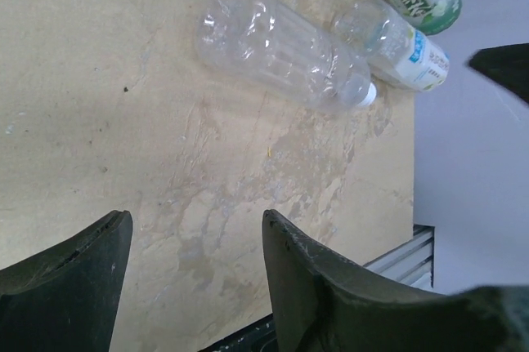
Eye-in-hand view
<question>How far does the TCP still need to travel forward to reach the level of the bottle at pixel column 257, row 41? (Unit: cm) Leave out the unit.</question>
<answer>20.7</answer>
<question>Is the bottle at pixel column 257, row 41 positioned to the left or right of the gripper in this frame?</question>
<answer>right</answer>
